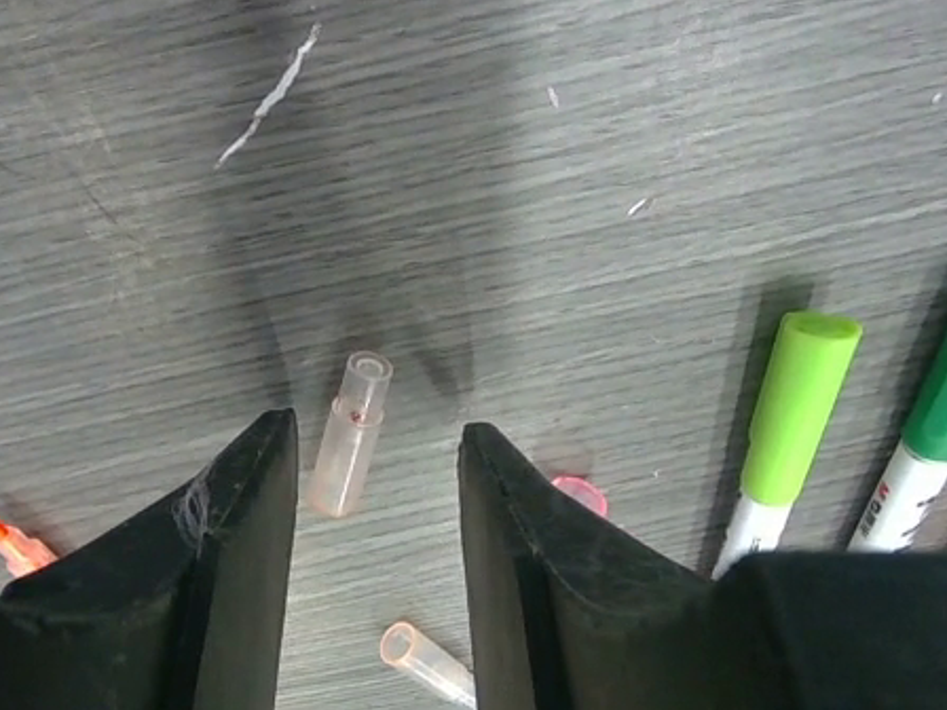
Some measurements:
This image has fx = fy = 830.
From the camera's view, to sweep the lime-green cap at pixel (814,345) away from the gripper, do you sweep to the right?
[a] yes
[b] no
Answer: a
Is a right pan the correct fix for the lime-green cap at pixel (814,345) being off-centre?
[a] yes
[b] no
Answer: a
